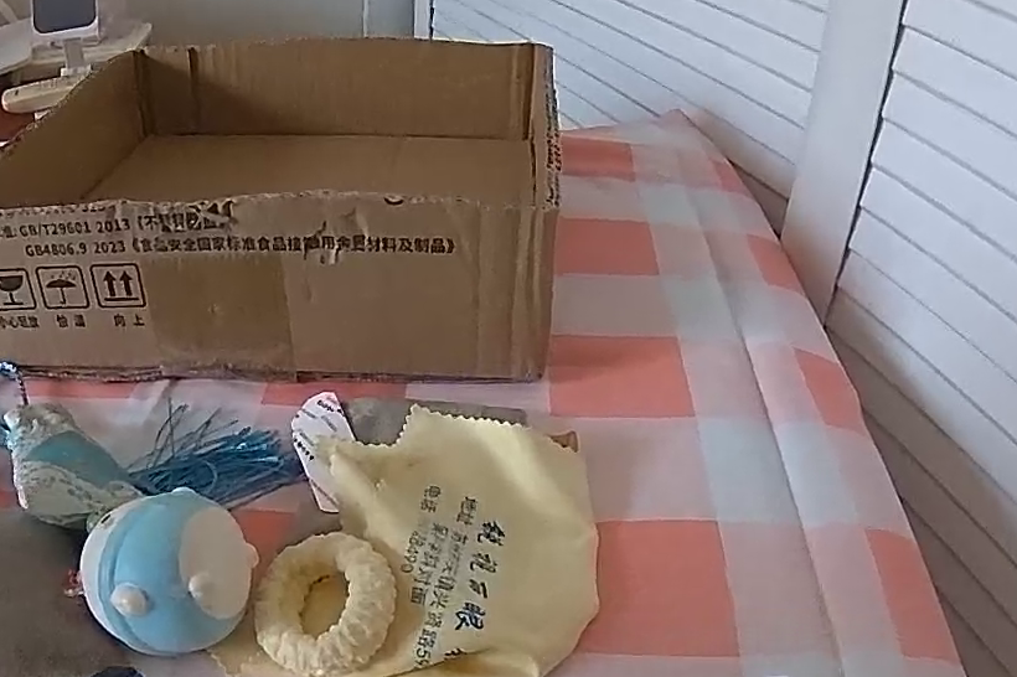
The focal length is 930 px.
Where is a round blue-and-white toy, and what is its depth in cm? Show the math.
Location: (170, 566)
Endpoints: (123, 505), (214, 642)
Span in pixels = √((214 − 123)² + (642 − 505)²) = 164 px
Physical span ≈ 4.6 cm
Depth = focal length × physical span / span in pixels = 930 × 4.6 / 164 = 26.1 cm
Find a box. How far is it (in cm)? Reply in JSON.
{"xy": [238, 207], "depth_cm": 31.4}
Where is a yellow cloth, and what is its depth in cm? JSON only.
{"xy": [480, 515], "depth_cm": 29.3}
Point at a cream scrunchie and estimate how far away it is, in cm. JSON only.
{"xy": [300, 566], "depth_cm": 27.0}
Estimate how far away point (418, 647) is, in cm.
25.2
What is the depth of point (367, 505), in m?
0.278
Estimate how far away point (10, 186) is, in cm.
38.8
